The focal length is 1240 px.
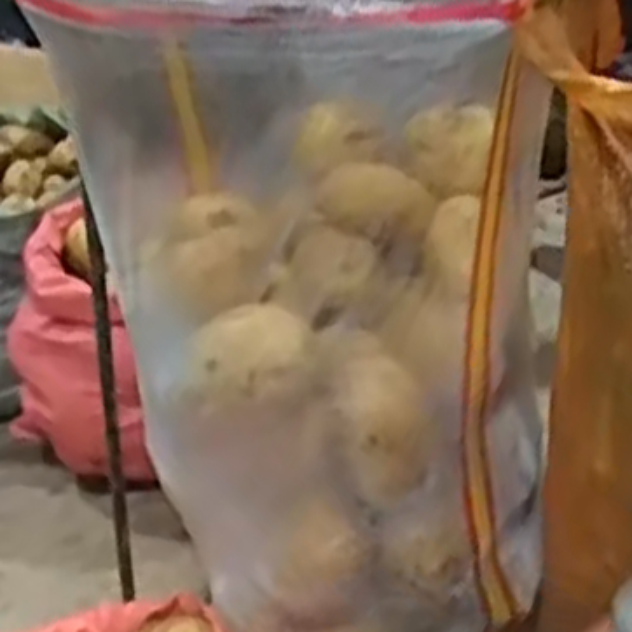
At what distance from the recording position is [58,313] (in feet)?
4.257

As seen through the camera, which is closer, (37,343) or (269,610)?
(269,610)

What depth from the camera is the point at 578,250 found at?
25.92 inches

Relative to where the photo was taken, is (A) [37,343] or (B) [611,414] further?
(A) [37,343]

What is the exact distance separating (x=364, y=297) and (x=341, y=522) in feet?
0.498

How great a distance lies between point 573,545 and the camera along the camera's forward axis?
0.739 m

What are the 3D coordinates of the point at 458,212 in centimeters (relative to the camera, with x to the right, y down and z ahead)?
(9.6, -7.0, 83.8)

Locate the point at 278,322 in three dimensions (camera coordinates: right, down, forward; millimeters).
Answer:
(-23, 4, 768)

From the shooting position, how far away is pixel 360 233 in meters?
0.872

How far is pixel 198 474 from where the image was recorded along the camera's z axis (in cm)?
82.8

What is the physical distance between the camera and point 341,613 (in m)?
0.854

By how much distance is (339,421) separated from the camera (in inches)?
30.51

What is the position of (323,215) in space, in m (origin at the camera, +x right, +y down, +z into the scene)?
(0.006, -0.070, 0.885)

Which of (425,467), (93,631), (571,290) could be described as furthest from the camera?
(93,631)

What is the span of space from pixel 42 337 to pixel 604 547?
751mm

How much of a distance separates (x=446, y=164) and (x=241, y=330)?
204 millimetres

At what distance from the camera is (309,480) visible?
2.630 ft

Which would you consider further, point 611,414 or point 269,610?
point 269,610

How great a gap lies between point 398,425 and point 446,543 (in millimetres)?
103

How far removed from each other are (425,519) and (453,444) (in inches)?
2.16

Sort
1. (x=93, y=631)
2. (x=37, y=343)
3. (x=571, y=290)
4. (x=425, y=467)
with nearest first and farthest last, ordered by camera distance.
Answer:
1. (x=571, y=290)
2. (x=425, y=467)
3. (x=93, y=631)
4. (x=37, y=343)

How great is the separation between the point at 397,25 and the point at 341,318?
0.256 meters

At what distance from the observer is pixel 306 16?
0.652 m
